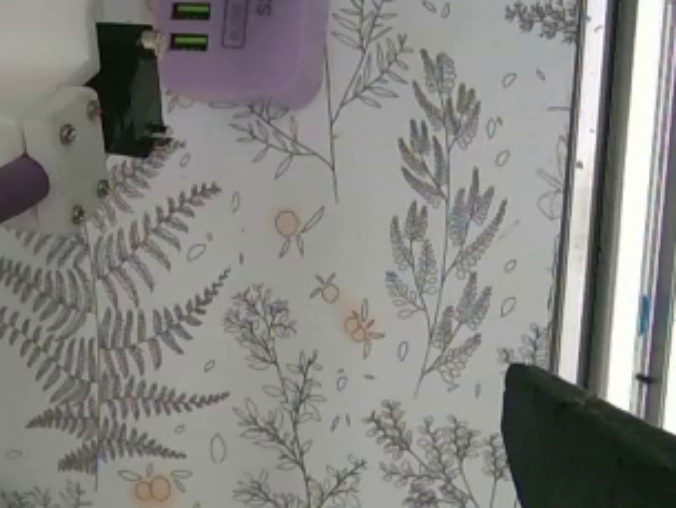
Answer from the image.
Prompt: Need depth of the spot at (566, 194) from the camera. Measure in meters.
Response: 0.290 m

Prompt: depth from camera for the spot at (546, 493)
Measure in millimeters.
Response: 130 mm

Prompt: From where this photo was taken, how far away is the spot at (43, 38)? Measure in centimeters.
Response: 13.9 cm

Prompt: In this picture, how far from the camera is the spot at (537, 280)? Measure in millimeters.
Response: 292 mm

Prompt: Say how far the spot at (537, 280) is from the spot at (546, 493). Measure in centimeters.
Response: 16.7 cm

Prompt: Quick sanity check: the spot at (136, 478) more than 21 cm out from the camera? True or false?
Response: True

